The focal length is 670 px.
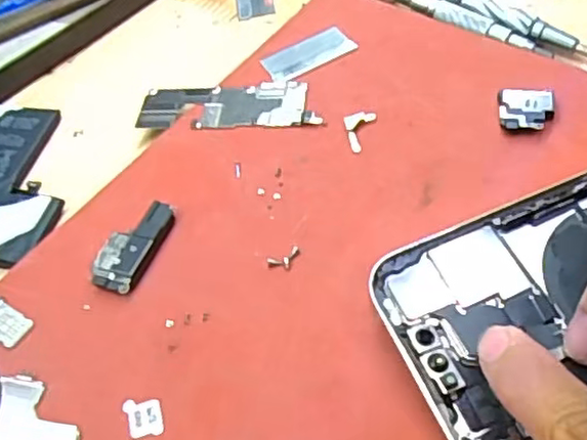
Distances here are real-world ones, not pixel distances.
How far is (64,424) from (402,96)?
0.550ft

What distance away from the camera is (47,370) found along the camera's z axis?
21.0cm

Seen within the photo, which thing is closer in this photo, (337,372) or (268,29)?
(337,372)

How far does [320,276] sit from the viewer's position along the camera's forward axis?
21.8 centimetres

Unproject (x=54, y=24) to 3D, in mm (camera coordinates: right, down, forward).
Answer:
(-116, -95, 332)

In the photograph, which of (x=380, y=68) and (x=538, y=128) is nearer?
(x=538, y=128)

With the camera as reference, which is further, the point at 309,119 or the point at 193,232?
the point at 309,119

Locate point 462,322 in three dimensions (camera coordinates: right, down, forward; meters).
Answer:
(0.048, 0.029, 0.189)

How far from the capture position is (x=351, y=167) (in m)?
0.245

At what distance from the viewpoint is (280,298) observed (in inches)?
8.48

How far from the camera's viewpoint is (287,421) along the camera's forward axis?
7.48 inches

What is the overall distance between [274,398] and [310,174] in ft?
0.282

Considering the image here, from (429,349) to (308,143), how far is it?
10.0 centimetres

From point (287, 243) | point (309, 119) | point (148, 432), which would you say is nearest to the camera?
point (148, 432)

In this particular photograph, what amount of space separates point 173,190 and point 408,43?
4.63 inches

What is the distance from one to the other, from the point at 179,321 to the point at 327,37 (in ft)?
0.473

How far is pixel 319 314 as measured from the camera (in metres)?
0.209

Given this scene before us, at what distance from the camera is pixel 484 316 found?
190 mm

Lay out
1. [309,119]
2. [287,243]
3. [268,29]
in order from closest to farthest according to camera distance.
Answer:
[287,243] → [309,119] → [268,29]

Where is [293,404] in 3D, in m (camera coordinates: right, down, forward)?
(0.000, 0.053, 0.193)

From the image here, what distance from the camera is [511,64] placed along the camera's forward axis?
0.268 meters

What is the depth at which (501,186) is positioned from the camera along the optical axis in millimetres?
231

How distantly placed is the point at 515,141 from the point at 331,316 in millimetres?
97
